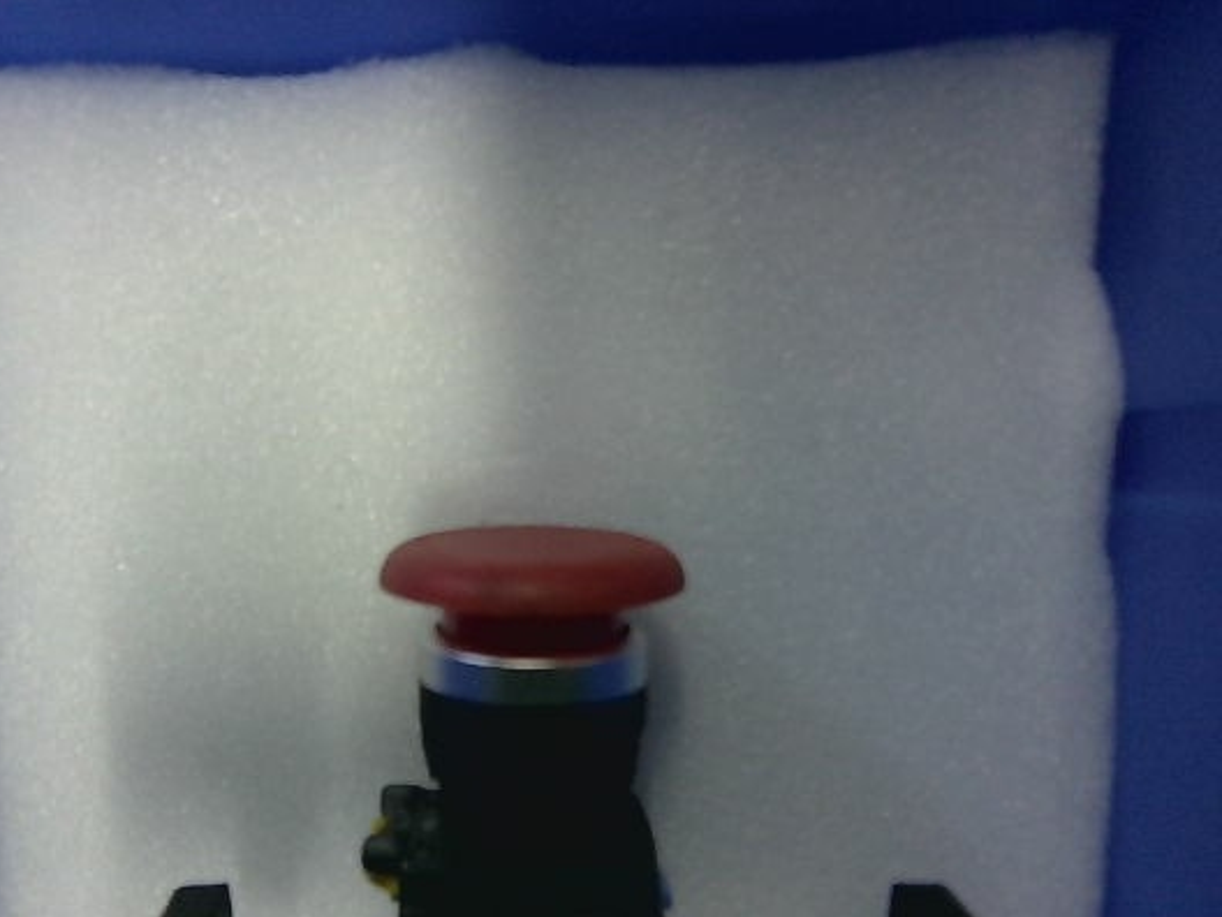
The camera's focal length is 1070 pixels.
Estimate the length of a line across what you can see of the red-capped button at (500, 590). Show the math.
True span ≈ 3.7 cm
Edges: (389, 590), (679, 590)
Span in the image = 679 - 389 = 290 px
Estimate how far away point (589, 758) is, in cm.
13.1
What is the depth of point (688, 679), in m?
0.158
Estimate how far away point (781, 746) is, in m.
0.158
